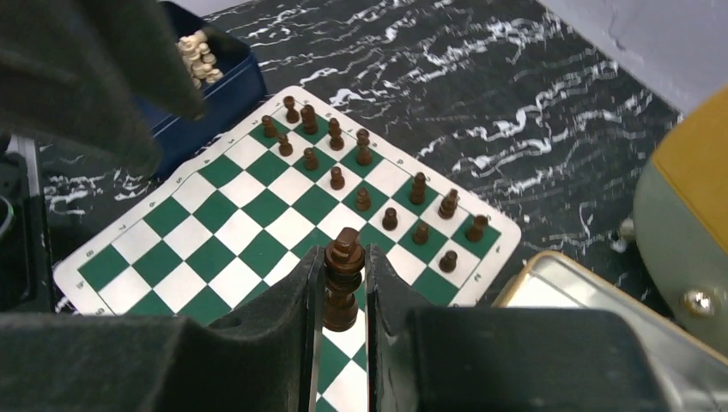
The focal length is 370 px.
Q: How far does point (571, 280) lie from the point of view of this shot (cm)?
A: roughly 31.0 cm
Q: What depth does the camera see point (508, 222) at (cm)?
A: roughly 37.5 cm
Q: Give me the range from the camera to point (597, 289). (Unit: cm)
A: roughly 29.6 cm
Q: Distance of point (33, 90) from the lens (cm)?
A: roughly 11.6 cm
Q: Work out how far point (410, 24) is from the camera's viewpoint. (Unit: cm)
A: roughly 53.5 cm
